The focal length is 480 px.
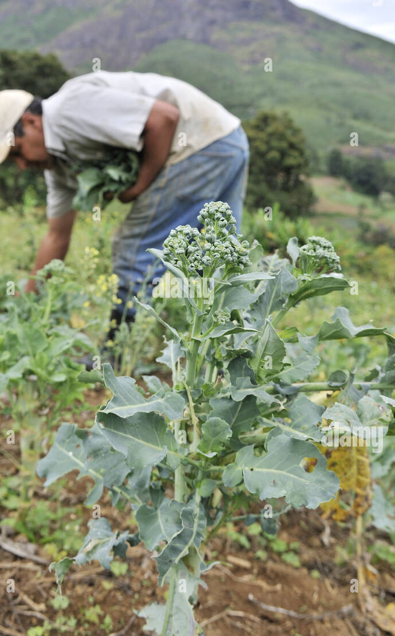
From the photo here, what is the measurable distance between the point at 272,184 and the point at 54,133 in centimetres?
948

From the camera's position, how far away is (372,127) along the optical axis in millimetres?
17153

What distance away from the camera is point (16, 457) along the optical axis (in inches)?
86.4

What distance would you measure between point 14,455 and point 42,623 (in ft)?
2.73

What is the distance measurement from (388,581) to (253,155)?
10.6m

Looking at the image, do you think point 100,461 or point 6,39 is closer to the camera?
point 100,461

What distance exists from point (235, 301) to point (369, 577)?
5.16ft

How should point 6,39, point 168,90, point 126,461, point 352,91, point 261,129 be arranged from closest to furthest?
1. point 126,461
2. point 168,90
3. point 261,129
4. point 352,91
5. point 6,39

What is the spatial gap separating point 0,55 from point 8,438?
11835 mm

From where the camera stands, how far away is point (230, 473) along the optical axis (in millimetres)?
865

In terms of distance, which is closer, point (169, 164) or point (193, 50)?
point (169, 164)

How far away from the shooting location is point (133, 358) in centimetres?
266

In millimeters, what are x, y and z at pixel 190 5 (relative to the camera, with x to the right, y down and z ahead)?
(-427, -18384, 28230)

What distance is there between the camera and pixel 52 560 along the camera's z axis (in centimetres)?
174

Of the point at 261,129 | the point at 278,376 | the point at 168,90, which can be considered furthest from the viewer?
the point at 261,129

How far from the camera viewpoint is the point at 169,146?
9.20 ft

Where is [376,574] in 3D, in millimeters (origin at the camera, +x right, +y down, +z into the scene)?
(688, 987, 1880)

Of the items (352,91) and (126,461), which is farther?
(352,91)

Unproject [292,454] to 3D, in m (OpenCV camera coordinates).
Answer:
(0.16, 0.23, 0.82)

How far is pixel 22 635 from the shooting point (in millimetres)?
1476

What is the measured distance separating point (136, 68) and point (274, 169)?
967cm

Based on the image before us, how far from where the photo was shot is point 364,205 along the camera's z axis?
13910 millimetres

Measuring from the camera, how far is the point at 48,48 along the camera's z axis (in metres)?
25.1
